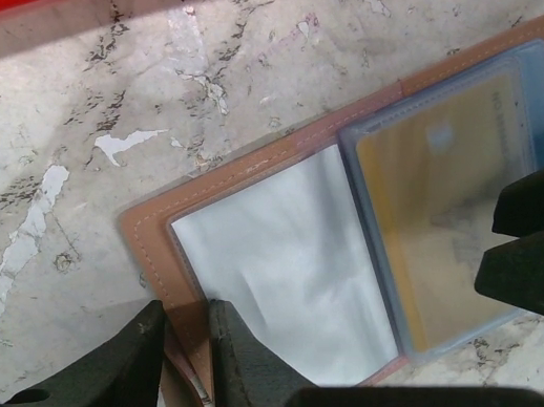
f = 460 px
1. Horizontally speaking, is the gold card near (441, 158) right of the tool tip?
yes
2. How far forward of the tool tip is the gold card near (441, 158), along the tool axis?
1.5 in
